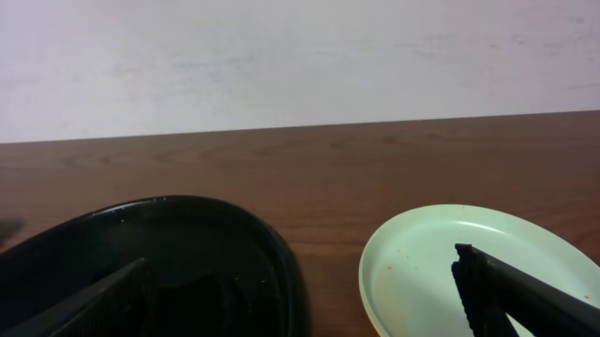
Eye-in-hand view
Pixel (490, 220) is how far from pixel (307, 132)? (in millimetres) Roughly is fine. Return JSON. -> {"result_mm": 354}
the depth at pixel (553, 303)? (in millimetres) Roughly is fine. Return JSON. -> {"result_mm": 61}
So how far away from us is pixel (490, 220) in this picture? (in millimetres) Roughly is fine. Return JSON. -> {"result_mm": 307}
